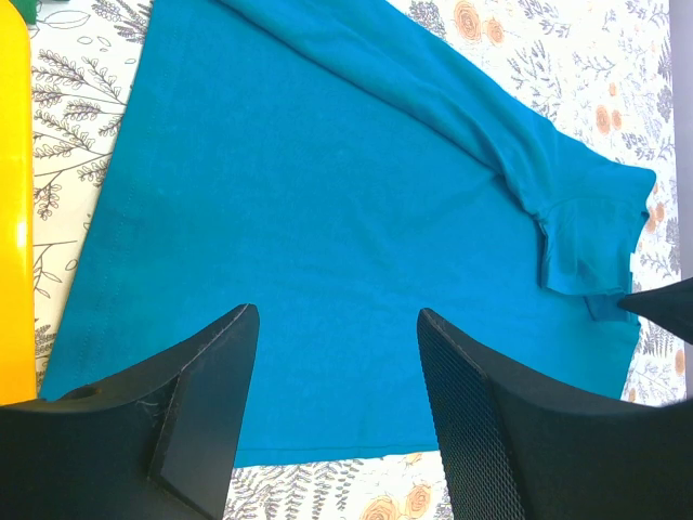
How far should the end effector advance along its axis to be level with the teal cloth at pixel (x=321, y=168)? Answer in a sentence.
Only counting the approach direction, the teal cloth at pixel (x=321, y=168) is forward of the fingertip plane by 15.1 cm.
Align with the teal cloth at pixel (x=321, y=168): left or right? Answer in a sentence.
Compared with the jaws, the teal cloth at pixel (x=321, y=168) is off to the left.
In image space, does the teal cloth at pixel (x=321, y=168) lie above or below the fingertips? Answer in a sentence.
The teal cloth at pixel (x=321, y=168) appears above the fingertips in the frame.
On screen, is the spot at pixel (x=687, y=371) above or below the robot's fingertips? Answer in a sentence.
The spot at pixel (x=687, y=371) appears below the robot's fingertips in the photo.
